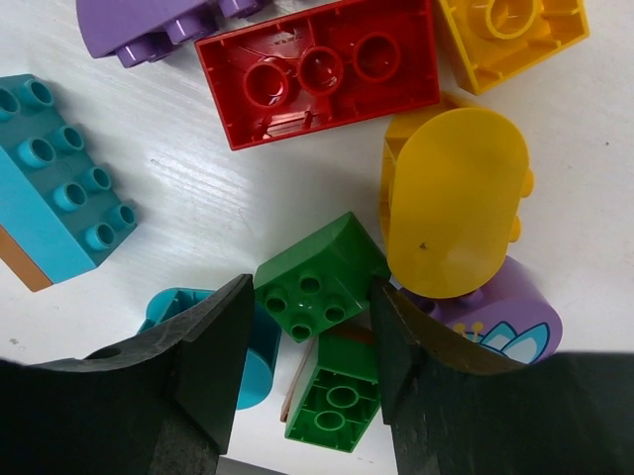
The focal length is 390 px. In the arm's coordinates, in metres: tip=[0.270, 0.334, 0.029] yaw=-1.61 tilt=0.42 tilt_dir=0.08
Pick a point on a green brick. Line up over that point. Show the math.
Green brick: at (313, 286)
Where the gripper would land: (310, 284)
Error right in the image ≈ 0.001 m
Error up in the image ≈ 0.002 m
Image right, in the arm's axes = (cos(yaw), sin(yaw)) = (cos(-1.61), sin(-1.61)) = (-0.039, -0.999)
Image up, in the arm's axes = (-sin(yaw), cos(yaw)) = (0.999, -0.039)
Move = error right × image right + error up × image up = 0.001 × (-0.039, -0.999) + 0.002 × (0.999, -0.039) = (0.002, -0.001) m
New position = tip + move = (0.270, 0.334) + (0.002, -0.001) = (0.272, 0.333) m
Length of the move = √(0.002² + (-0.001)²) = 0.002 m
Lined up before moving (within 0.02 m)? 0.002 < 0.02, so yes
